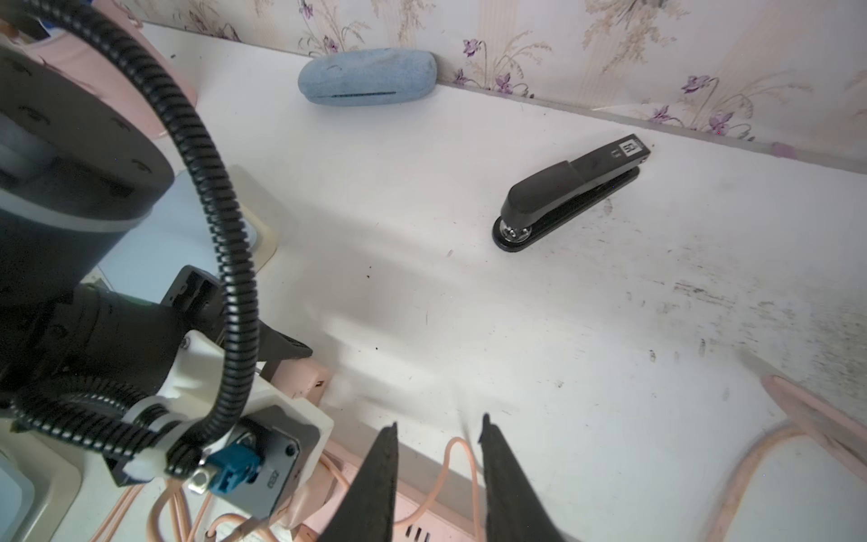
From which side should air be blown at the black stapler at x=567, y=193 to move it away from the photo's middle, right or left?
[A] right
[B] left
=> [B] left
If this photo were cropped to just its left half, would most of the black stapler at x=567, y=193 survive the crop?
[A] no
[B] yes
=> [A] no
